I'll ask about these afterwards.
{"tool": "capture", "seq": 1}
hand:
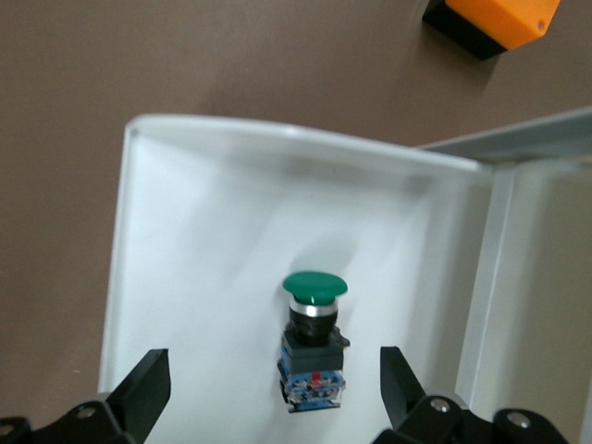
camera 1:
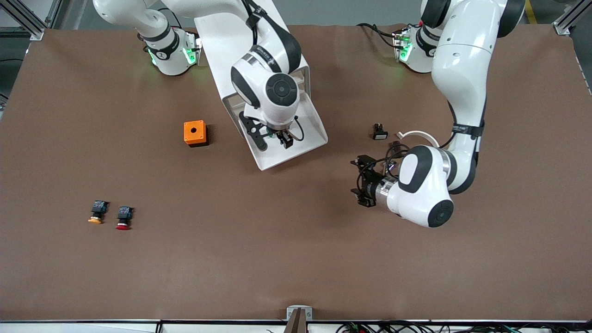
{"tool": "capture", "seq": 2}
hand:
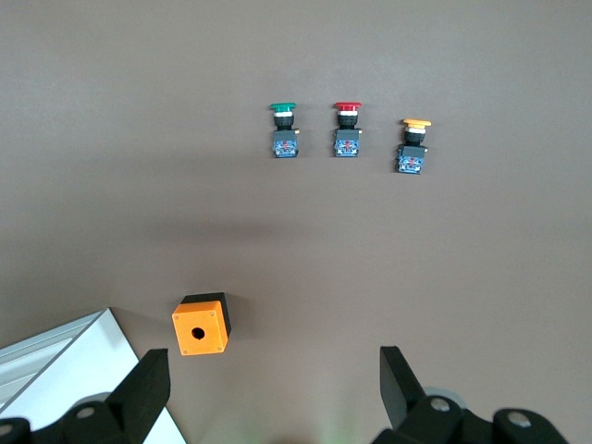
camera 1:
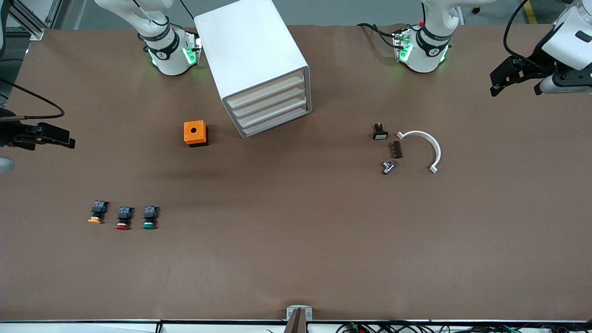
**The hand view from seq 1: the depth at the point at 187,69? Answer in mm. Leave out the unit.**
277

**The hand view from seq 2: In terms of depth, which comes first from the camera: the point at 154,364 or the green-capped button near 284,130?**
point at 154,364

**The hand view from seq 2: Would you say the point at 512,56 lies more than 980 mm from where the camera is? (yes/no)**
no

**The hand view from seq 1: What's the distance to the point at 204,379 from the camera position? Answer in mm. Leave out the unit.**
237

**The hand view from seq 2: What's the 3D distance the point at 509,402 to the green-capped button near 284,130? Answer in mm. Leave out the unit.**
638

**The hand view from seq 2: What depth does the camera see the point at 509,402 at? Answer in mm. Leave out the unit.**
658

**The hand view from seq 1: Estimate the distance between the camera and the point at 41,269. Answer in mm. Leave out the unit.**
268

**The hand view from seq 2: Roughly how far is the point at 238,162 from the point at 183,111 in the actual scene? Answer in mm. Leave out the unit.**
111

